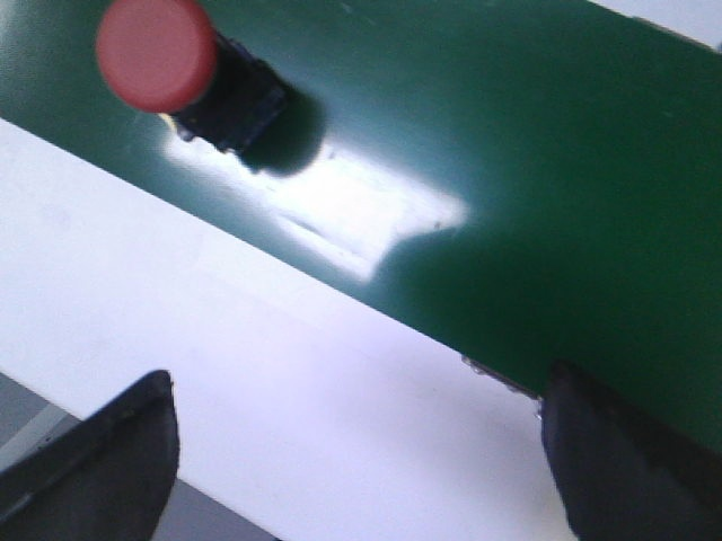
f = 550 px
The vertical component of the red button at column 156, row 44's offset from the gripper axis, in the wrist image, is 2.8 inches up.
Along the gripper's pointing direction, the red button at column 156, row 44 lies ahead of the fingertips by 3.1 inches.
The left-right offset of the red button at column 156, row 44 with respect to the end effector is 2.5 inches to the left.
